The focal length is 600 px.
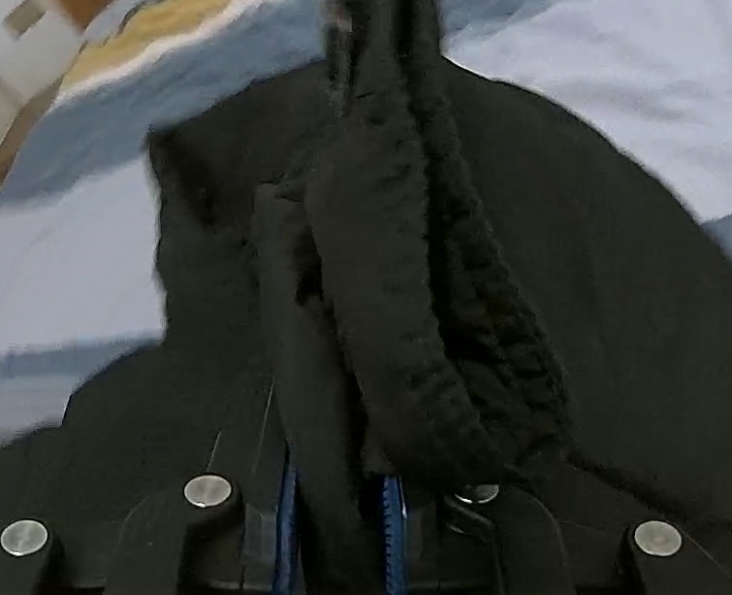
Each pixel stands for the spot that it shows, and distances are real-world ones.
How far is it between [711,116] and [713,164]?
1.90 inches

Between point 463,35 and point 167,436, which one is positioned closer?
point 167,436

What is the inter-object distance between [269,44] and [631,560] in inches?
33.70

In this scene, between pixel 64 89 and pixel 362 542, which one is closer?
pixel 362 542

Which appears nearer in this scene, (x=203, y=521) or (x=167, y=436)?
(x=203, y=521)

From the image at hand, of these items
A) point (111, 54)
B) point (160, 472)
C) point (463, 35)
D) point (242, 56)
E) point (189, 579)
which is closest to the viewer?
point (189, 579)

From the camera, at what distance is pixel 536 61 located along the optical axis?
20.22 inches

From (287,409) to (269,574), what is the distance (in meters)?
0.026

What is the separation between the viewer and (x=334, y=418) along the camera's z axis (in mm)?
84

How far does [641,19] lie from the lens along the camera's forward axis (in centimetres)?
47.3

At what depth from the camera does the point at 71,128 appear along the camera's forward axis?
101.9cm

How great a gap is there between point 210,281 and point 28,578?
427 millimetres

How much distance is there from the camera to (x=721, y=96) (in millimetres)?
390

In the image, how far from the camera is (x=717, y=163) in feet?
1.201

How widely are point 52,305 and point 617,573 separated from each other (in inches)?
30.19

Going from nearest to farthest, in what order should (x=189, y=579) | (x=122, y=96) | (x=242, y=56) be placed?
(x=189, y=579), (x=242, y=56), (x=122, y=96)

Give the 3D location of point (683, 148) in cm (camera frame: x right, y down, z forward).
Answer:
(23.6, -10.3, 38.8)

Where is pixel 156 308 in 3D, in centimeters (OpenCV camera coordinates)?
(-21.4, 1.4, 58.9)

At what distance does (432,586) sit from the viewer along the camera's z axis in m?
0.067

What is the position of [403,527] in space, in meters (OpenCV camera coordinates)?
(0.005, 0.030, 0.074)

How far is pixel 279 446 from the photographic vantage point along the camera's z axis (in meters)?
0.086

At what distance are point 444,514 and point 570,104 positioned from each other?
0.460 meters

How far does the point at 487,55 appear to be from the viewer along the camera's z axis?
1.805ft
